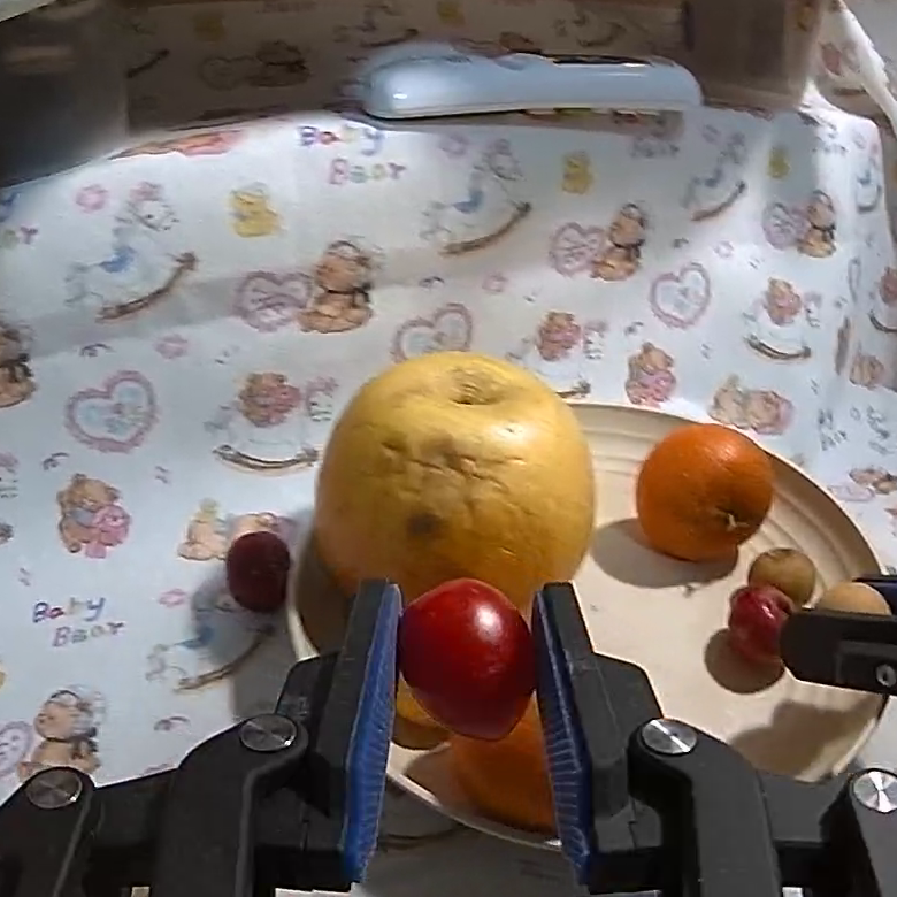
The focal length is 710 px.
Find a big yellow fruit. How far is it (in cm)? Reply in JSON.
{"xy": [458, 467], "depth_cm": 18.3}
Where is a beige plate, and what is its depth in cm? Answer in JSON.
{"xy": [656, 613], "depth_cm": 22.4}
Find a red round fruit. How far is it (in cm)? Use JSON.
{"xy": [464, 638], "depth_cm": 11.2}
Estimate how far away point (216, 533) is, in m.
0.266
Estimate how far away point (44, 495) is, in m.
0.242
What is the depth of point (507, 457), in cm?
18.6
